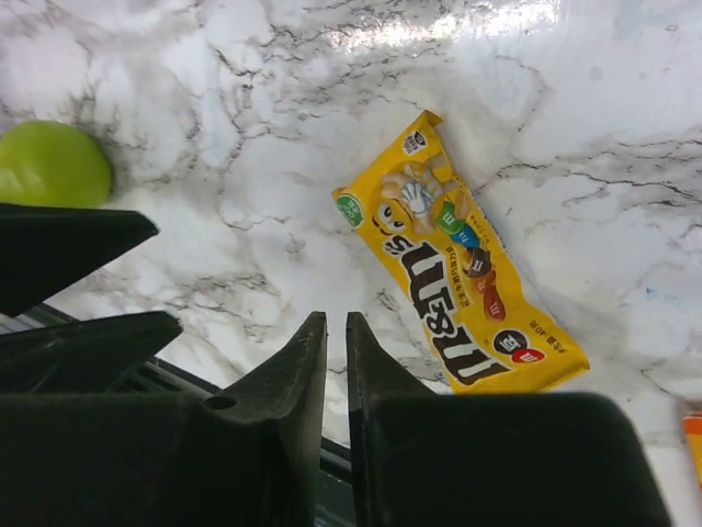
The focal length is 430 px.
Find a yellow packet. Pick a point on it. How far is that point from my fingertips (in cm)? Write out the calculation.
Where the fingertips would meet: pixel (336, 322), depth ≈ 14.9 cm
Yellow packet: pixel (410, 208), depth ≈ 17.5 cm
Ahead = object depth − fingertip depth = 17.5 − 14.9 = 2.6 cm
Right of the fingertips ≈ 2.9 cm
Down from the fingertips ≈ -4.3 cm
Distance = √(ahead² + right² + down²) = √(2.6² + 2.9² + (-4.3)²) = 5.8 cm
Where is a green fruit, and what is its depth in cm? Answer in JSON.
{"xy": [55, 165], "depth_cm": 27.8}
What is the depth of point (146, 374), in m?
0.416
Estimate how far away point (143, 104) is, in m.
0.271
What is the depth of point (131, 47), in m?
0.257
